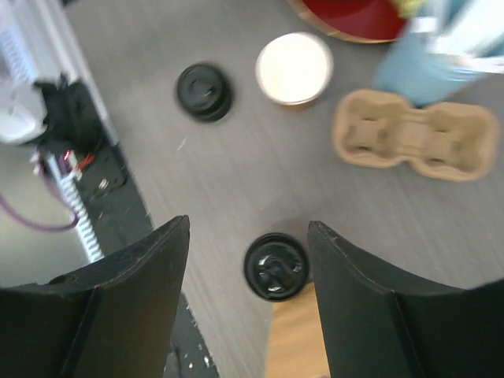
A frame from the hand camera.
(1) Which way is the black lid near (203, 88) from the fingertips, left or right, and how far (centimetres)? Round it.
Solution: Roughly 7 cm left.
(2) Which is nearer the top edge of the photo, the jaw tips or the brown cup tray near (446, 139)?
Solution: The brown cup tray near (446, 139) is closer to the top edge than the jaw tips.
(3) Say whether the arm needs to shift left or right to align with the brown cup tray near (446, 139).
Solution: I'd say right.
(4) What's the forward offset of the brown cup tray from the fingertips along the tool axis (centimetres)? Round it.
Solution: Around 27 cm to go.
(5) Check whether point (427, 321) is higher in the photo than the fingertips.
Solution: No.
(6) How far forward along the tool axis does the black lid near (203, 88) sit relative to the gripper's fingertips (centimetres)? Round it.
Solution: Approximately 34 cm.
